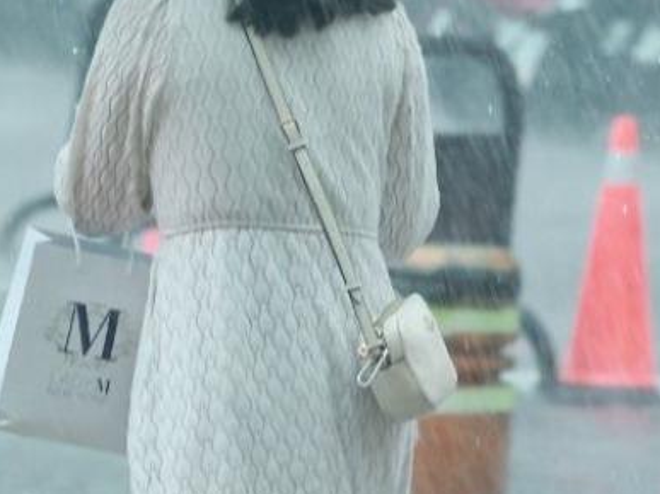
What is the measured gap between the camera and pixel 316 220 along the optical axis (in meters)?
8.60

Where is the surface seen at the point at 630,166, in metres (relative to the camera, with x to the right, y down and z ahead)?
(0.99, -0.27, 21.55)

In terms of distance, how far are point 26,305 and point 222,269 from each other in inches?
23.9

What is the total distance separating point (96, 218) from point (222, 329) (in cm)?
43

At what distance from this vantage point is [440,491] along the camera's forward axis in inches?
657

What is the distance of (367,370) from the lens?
28.1 feet

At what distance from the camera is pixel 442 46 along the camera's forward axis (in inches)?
605

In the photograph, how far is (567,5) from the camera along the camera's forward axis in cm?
4518

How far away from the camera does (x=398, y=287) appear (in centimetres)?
1597

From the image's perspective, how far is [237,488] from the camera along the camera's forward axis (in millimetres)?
8486

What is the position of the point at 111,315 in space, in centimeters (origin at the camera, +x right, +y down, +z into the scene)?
(-30, 10, 913)

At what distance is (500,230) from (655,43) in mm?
27593

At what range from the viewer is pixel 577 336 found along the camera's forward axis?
69.9 feet

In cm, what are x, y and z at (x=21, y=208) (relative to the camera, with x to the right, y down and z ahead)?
(-121, -15, 2572)

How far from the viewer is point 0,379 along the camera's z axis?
29.7 feet
